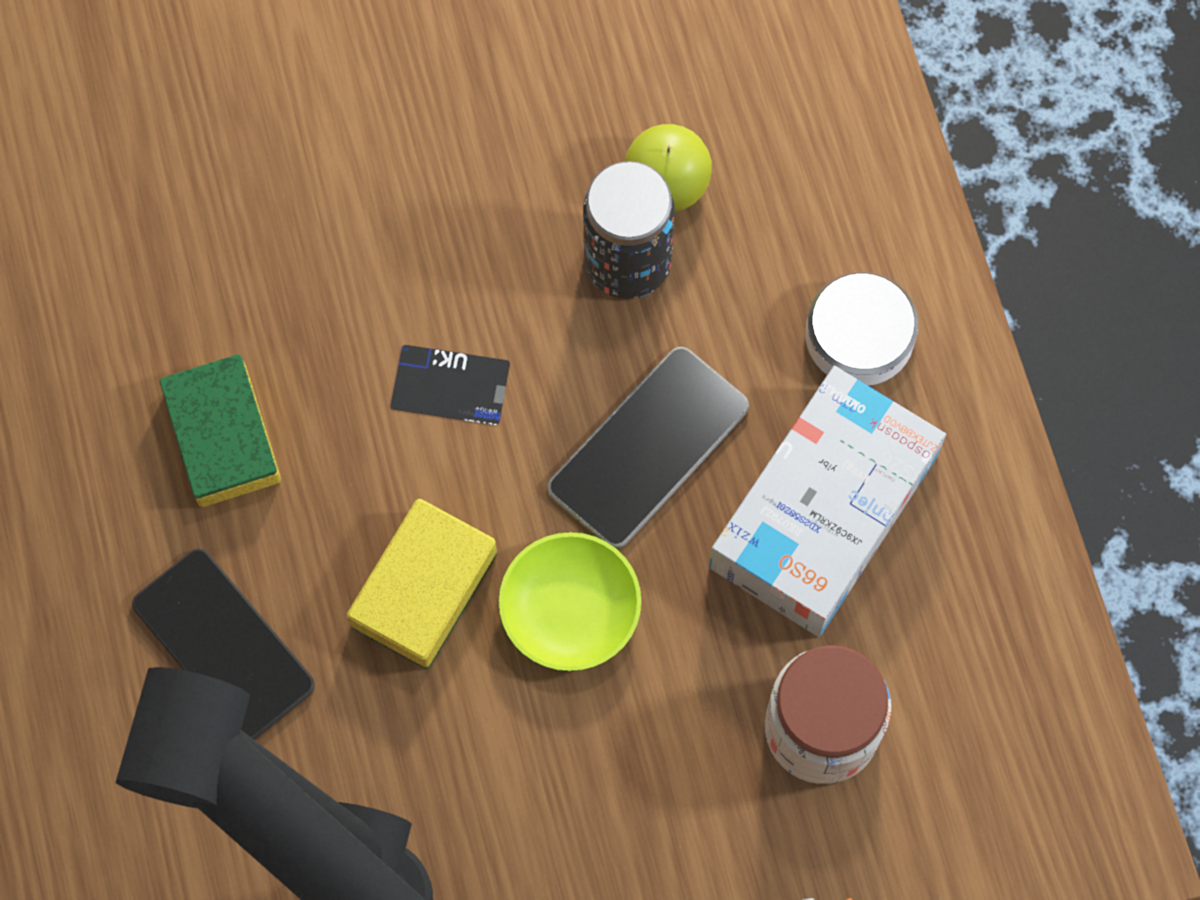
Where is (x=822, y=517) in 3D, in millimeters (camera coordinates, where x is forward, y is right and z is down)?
(1918, 165, 50)

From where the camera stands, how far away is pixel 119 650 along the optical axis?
6.390 feet

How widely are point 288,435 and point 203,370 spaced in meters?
0.082

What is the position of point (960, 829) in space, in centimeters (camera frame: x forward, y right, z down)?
(190.4, 26.5, 27.9)

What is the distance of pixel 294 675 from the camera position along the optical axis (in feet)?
6.342

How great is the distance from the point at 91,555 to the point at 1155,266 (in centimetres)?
136.6

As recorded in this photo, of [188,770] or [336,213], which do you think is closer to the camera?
[188,770]

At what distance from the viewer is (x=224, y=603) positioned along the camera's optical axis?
1.950 m

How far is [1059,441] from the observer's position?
2.795 meters

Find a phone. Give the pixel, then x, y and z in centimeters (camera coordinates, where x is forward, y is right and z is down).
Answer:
[648,447], at (198.7, 3.7, -0.2)

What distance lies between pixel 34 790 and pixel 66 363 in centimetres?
33.6

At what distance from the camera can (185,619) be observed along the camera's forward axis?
194.6 centimetres

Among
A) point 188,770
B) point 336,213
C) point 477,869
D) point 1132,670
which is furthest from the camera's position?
point 1132,670

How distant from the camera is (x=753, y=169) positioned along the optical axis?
2.066m

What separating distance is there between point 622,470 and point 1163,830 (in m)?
0.484

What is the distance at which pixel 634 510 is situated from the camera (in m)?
1.971

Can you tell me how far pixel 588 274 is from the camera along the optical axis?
202.9 cm

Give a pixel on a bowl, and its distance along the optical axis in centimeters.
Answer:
(570,601), 195.4 centimeters
